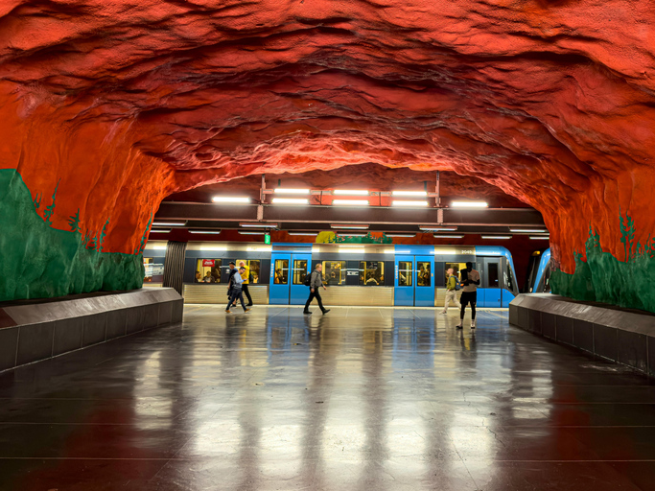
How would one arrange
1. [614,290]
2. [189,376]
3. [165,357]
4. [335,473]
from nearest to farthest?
1. [335,473]
2. [189,376]
3. [165,357]
4. [614,290]

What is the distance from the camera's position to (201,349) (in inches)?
308

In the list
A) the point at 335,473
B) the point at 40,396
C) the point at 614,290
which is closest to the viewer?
the point at 335,473

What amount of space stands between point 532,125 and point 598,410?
5.33 meters

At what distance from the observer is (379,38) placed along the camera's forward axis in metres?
5.82

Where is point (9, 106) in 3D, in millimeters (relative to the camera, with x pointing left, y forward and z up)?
(4155, 5939, 1808)

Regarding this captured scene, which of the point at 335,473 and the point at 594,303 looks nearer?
the point at 335,473

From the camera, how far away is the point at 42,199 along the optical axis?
23.2 ft

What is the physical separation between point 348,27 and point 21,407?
5306 mm

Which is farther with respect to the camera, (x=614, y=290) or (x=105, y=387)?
(x=614, y=290)

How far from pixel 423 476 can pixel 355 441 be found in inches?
27.5

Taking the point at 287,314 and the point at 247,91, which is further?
the point at 287,314

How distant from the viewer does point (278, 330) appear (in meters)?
10.7

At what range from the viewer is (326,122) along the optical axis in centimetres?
956

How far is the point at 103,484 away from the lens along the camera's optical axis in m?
2.73

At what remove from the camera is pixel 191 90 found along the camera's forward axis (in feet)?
24.9

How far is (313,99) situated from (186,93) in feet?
7.23

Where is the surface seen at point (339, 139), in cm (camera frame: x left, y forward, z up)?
(-29, 1095, 249)

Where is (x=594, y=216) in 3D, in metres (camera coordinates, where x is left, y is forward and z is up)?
(-5.45, 9.67, 0.60)

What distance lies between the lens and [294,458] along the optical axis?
10.4ft

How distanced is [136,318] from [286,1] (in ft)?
24.8

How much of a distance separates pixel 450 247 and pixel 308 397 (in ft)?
53.4

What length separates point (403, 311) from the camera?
1736 centimetres
